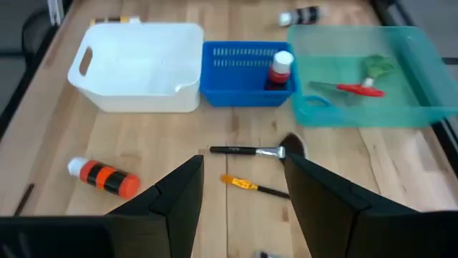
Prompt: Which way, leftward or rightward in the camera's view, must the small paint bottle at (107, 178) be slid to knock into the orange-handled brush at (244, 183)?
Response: rightward

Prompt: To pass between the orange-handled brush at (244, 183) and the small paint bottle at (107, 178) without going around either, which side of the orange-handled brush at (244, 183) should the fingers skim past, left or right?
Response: left

